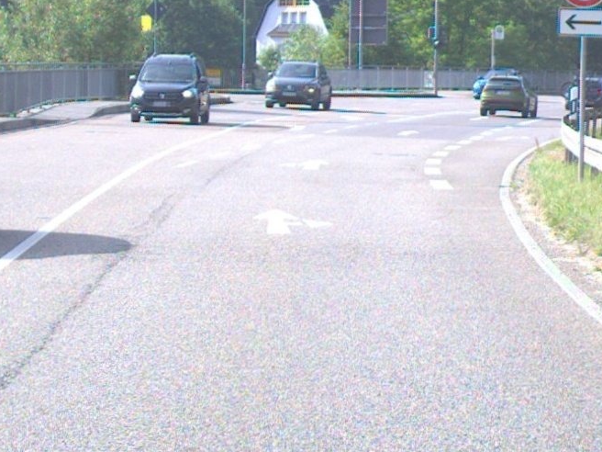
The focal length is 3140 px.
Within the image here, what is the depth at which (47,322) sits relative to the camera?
18.9 meters

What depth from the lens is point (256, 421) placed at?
1392 centimetres

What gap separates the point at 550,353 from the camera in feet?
56.6

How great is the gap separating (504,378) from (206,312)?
456 centimetres

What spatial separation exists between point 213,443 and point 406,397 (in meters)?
2.08

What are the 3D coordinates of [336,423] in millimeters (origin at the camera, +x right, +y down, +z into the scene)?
(154, 856, 13784)

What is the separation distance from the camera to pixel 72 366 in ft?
53.4

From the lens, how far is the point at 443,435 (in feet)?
43.4

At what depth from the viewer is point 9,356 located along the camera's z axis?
17.0 meters

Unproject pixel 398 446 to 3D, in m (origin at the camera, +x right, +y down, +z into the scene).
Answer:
(0.40, 0.90, 12.95)

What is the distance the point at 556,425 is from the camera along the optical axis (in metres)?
13.6

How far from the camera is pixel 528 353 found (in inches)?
682

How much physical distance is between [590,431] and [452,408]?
3.53 ft

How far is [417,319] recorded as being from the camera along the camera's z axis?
19.5m

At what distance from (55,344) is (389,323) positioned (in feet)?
7.75

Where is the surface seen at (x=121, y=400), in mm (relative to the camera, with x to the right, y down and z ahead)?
(-838, 806, 14781)
